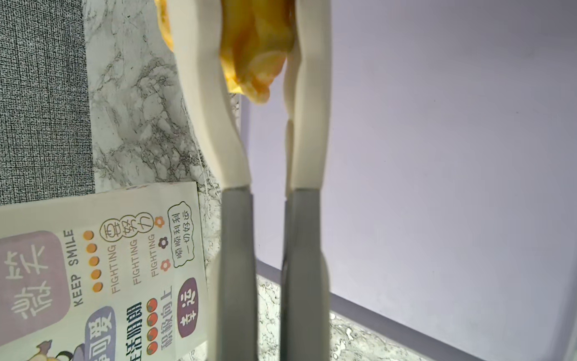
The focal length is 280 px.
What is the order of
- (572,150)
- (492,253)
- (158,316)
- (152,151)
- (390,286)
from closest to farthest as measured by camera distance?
(572,150) → (492,253) → (390,286) → (158,316) → (152,151)

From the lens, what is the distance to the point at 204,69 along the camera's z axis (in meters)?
0.07

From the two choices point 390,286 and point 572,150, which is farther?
point 390,286

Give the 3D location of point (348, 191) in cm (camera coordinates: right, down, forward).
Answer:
(5.0, 1.0, 24.4)

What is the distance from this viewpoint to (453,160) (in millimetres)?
198

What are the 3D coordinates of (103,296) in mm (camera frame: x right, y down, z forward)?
(-178, 104, 252)

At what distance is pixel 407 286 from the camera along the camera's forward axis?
0.22 m

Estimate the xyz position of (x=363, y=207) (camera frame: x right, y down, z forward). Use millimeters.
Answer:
(61, 21, 237)

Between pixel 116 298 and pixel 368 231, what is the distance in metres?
0.25

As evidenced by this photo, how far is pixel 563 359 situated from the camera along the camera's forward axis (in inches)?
6.84

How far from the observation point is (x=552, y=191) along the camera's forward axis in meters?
0.17

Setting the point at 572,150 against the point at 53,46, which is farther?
the point at 53,46

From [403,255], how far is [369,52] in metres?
0.15

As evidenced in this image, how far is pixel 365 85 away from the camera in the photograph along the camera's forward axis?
0.750 ft

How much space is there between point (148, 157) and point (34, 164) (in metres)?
0.34

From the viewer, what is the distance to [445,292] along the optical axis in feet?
0.68

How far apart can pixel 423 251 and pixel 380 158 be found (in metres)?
0.07

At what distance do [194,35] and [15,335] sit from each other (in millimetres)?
272

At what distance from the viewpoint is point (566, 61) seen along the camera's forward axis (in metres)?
0.17

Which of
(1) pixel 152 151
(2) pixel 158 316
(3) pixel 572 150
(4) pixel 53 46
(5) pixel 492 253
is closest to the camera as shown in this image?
(3) pixel 572 150

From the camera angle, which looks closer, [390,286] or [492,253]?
[492,253]

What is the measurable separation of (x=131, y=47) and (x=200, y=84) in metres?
0.49

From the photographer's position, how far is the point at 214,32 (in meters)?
0.07
